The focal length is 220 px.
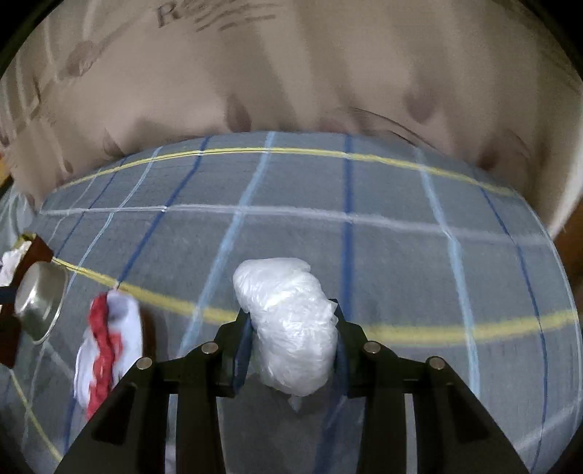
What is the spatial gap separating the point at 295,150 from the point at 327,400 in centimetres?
27.3

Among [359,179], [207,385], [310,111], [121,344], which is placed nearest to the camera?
[207,385]

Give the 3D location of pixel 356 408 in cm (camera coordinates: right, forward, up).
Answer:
(3.9, 10.4, -9.5)

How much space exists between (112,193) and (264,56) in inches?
12.52

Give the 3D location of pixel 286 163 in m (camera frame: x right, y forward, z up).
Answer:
(-0.005, 0.263, 0.104)

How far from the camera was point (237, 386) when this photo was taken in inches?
2.58

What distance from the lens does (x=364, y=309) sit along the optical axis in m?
0.145

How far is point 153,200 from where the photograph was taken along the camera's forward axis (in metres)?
0.251

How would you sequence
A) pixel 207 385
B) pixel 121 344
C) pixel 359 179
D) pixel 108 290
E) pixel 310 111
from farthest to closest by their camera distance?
1. pixel 310 111
2. pixel 359 179
3. pixel 108 290
4. pixel 121 344
5. pixel 207 385

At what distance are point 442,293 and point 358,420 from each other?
113 mm

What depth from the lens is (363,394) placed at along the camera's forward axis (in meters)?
0.061

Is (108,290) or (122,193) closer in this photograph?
(108,290)

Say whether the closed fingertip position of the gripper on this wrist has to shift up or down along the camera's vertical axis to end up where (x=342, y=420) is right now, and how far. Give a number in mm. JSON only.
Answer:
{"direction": "down", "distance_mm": 65}

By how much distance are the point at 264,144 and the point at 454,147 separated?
11.74 inches

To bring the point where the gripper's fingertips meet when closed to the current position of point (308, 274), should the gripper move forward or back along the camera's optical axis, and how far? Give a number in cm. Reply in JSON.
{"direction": "back", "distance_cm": 2.7}

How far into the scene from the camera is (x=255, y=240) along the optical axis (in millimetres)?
192

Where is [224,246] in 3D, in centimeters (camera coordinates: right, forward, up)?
(-5.8, 19.1, 0.1)

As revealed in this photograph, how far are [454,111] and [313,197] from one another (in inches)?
10.26

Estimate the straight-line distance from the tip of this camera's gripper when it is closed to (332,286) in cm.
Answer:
4.2

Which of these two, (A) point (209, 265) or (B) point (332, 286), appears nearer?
(B) point (332, 286)

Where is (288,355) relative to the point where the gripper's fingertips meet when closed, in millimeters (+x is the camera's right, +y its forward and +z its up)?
(-2, -47, -7)

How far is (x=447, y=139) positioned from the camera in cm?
25.2

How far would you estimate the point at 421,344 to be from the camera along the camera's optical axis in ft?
0.403

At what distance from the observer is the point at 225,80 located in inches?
9.45

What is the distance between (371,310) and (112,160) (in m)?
0.543

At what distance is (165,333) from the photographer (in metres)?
0.141

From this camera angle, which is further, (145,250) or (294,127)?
(294,127)
